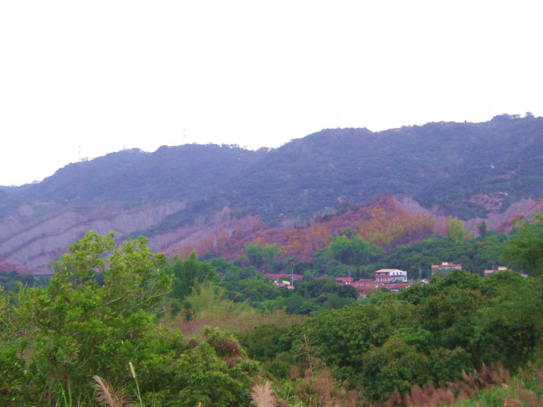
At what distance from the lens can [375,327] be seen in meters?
11.7

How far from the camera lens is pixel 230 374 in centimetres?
729

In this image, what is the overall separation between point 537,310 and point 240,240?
209ft

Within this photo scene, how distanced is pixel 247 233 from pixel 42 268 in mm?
29379

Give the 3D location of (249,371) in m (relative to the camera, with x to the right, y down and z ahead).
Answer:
(-0.33, 2.61, 7.77)

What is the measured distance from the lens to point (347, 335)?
11656mm

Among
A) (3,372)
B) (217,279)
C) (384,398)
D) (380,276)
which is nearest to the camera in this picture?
(3,372)

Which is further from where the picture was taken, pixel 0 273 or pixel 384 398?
pixel 0 273

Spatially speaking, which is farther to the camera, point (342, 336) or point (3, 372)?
point (342, 336)

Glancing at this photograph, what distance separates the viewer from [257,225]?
3068 inches

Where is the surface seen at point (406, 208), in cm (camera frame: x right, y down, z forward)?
(1906, 77, 6995)

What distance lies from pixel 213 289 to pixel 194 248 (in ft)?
156

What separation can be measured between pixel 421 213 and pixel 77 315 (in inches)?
2638

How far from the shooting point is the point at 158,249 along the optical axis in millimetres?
78463

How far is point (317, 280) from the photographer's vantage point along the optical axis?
1331 inches

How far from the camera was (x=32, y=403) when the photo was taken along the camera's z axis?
663 cm

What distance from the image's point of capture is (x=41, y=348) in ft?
20.9

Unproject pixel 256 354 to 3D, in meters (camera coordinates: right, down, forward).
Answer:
(-0.40, 4.03, 13.32)

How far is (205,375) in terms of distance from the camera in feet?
22.6

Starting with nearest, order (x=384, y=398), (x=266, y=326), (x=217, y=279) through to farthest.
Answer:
(x=384, y=398) < (x=266, y=326) < (x=217, y=279)

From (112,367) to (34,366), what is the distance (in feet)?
3.51

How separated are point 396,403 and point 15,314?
6666 mm

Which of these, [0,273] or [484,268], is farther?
[0,273]
